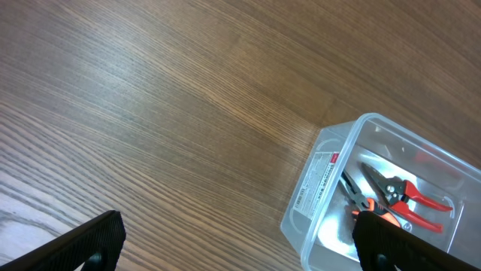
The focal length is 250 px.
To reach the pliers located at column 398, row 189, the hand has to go right.
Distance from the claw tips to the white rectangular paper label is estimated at 22 cm.
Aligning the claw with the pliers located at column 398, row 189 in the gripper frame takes 24 cm right and 16 cm down.
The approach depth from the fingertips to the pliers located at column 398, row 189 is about 22 cm.
